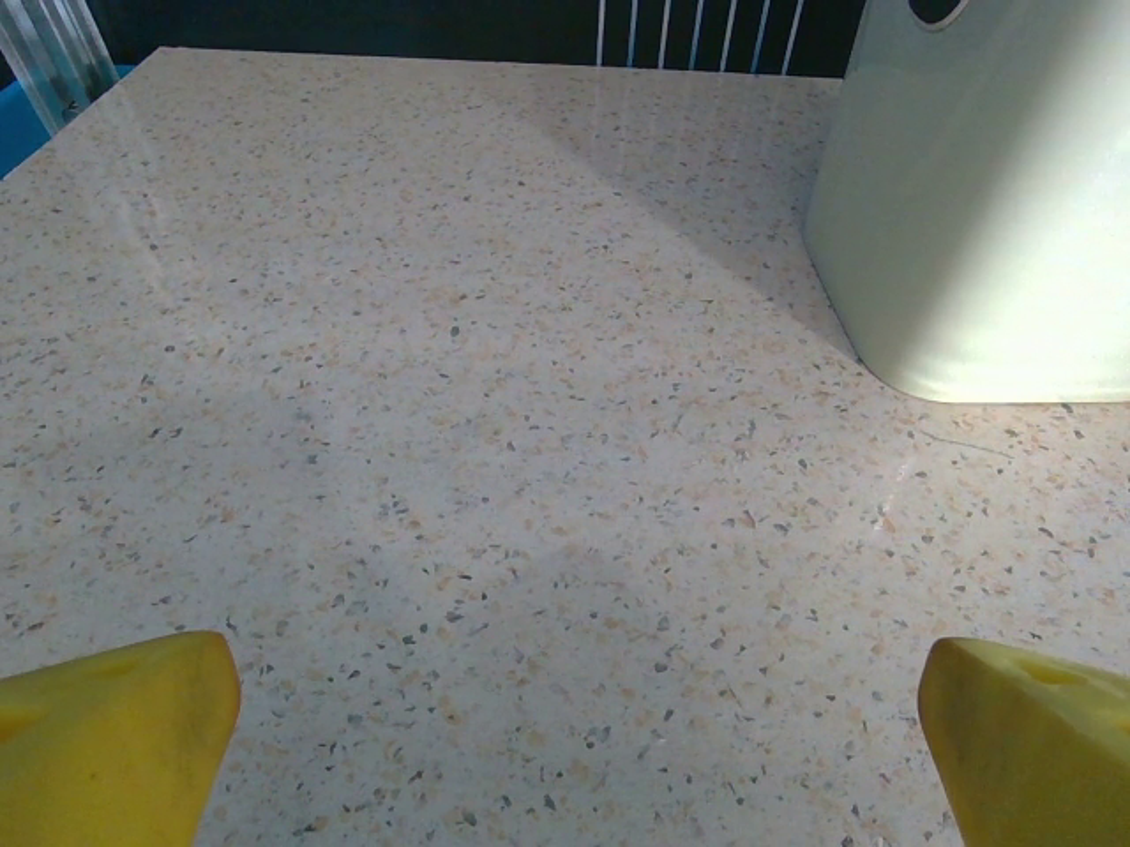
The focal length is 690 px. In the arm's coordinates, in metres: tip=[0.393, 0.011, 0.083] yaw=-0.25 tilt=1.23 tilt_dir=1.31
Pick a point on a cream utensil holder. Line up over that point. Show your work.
Cream utensil holder: at (989, 196)
Spot straight below the gripper: (559, 818)
Error right in the picture ≈ 0.111 m
Error up in the picture ≈ 0.134 m
Picture right, in the arm's axes = (cos(yaw), sin(yaw)) = (cos(-0.25), sin(-0.25)) = (0.969, -0.247)
Picture up, in the arm's axes = (-sin(yaw), cos(yaw)) = (0.247, 0.969)
Move = error right × picture right + error up × picture up = 0.111 × (0.969, -0.247) + 0.134 × (0.247, 0.969) = (0.141, 0.102) m
Target = tip + move = (0.393, 0.011) + (0.141, 0.102) = (0.534, 0.113) m
Distance to move = √(0.141² + 0.102²) = 0.174 m
Lined up before the move (within 0.02 m)? 0.174 ≥ 0.02, so no
